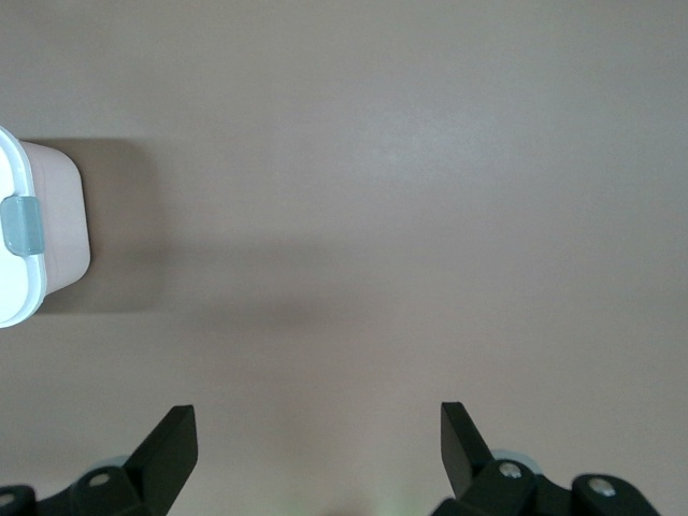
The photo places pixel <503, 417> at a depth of 64.9 centimeters.
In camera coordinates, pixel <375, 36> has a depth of 55.5 centimeters.
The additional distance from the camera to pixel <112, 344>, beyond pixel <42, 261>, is 16.2 centimeters.
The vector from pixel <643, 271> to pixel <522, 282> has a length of 17.6 centimeters.
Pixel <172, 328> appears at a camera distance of 63.4 centimeters.
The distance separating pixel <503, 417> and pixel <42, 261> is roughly 67.0 centimeters.
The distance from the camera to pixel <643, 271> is 60.3 centimeters.
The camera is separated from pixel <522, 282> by 61.1 centimeters.
